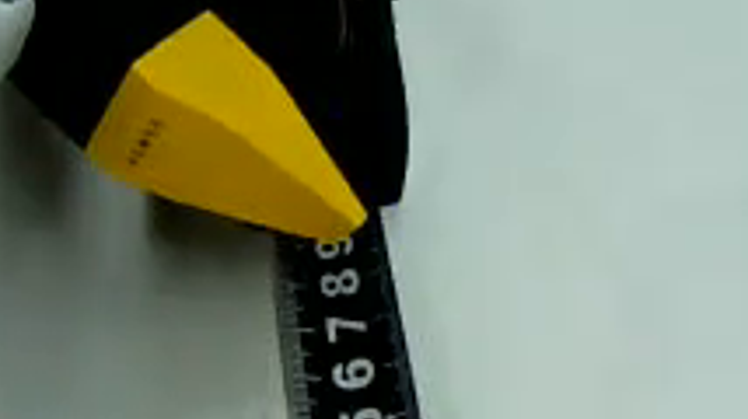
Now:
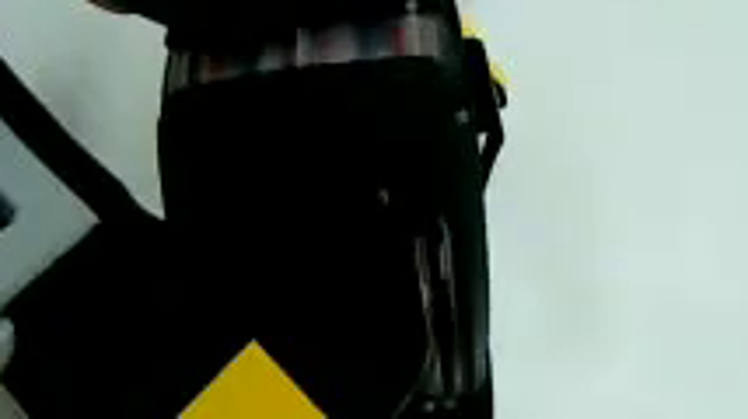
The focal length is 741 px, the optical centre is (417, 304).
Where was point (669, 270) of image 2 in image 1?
[575, 43]
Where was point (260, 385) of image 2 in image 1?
[218, 40]
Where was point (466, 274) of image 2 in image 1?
out of view
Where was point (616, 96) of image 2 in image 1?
out of view
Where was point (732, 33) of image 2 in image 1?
out of view
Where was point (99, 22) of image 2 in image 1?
out of view
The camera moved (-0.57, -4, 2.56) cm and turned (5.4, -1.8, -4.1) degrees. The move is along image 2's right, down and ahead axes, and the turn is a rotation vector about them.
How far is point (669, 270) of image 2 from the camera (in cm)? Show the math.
In image 1: (575, 43)
Lens distortion: too large to triangulate
Depth by eye ≈ 16.0 cm
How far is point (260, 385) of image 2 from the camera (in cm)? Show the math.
In image 1: (218, 40)
Lens distortion: too large to triangulate
Depth by eye ≈ 8.7 cm
